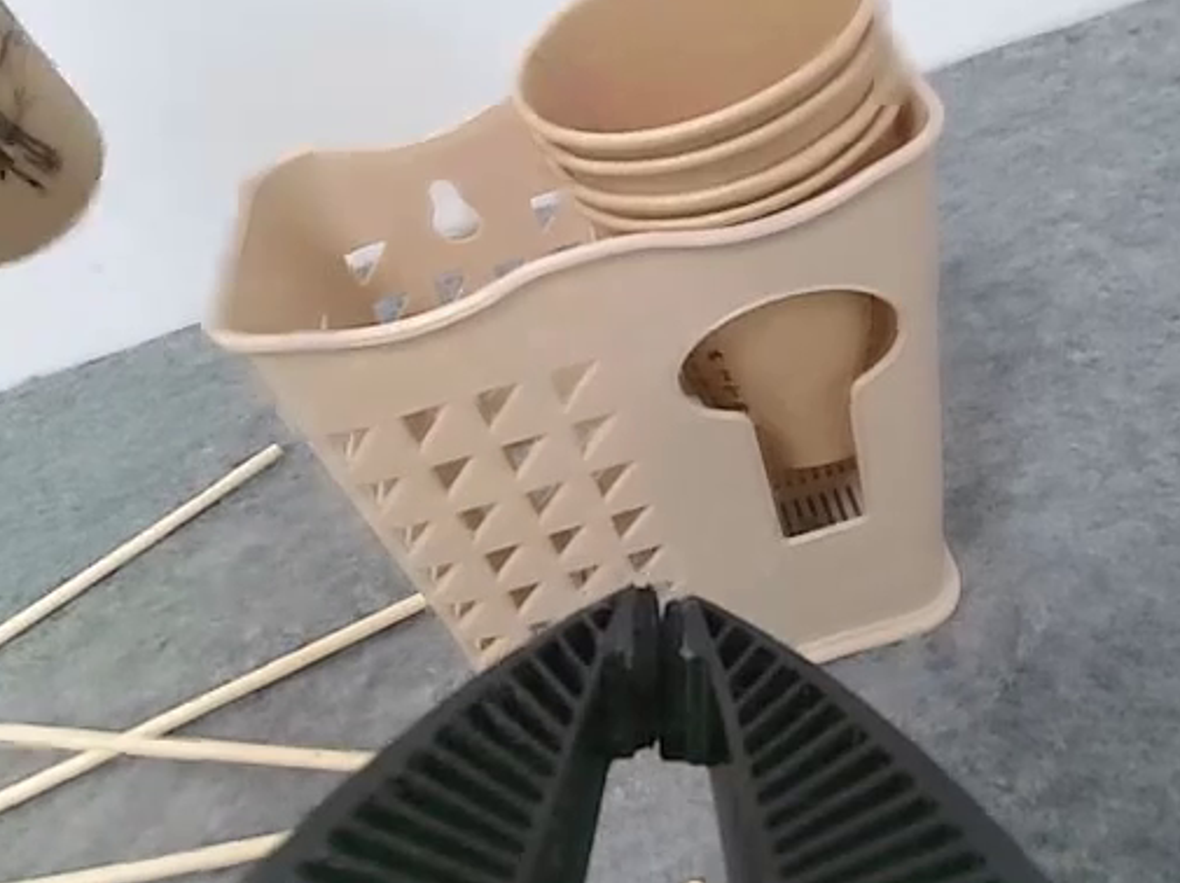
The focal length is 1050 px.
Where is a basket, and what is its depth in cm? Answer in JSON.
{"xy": [585, 468], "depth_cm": 23.5}
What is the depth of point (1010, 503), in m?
0.331
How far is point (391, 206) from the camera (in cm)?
25.9
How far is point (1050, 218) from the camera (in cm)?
42.6
